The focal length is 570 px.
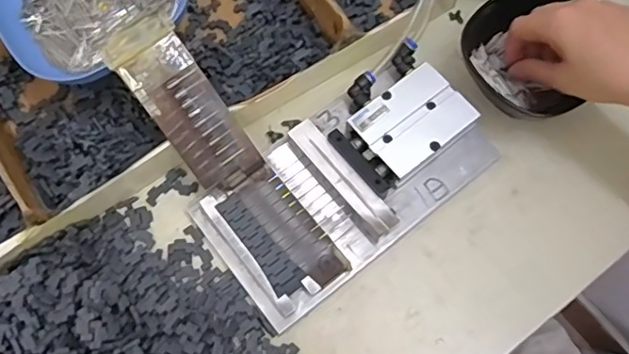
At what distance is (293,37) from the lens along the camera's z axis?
1.549ft

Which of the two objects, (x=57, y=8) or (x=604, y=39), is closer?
(x=604, y=39)

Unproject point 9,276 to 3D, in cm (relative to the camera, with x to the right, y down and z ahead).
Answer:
(-21.0, 6.9, 39.3)

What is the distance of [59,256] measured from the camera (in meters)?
0.408

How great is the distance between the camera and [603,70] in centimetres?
37.9

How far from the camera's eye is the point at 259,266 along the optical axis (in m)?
0.407

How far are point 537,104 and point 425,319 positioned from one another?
0.191m

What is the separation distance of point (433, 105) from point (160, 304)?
0.252m

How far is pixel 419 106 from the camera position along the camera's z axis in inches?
17.33

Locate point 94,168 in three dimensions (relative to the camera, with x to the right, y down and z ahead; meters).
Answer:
(-0.169, -0.006, 0.436)

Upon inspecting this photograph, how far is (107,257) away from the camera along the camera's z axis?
42.1cm

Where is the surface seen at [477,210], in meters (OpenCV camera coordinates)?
(0.128, 0.026, 0.447)

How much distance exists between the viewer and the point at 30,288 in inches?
15.48

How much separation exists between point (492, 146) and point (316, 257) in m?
0.170

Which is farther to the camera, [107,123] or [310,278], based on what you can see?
[107,123]

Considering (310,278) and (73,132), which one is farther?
(73,132)

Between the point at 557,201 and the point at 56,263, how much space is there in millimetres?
383

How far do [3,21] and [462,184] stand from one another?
369 mm

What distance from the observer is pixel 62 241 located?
41.4cm

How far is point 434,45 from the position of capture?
0.518 meters

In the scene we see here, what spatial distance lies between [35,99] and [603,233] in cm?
47.1
